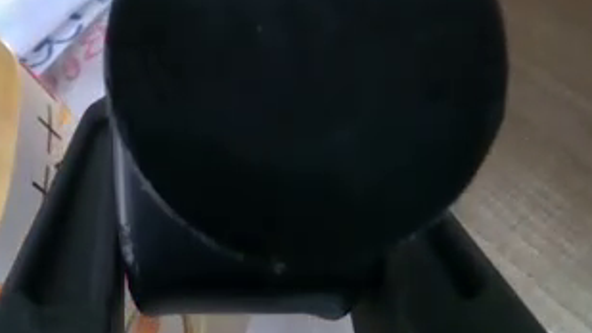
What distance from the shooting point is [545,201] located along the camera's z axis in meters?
0.219

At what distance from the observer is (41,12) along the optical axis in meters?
0.259

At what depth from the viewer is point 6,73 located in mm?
112

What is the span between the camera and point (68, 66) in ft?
0.885

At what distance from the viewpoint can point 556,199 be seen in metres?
0.219

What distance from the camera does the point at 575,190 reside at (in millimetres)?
220

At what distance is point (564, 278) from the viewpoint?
20.6 cm

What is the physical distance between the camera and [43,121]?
0.399 feet

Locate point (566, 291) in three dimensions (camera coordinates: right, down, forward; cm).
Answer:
(7.7, 3.7, 20.4)

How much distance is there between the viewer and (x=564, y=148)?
228 mm
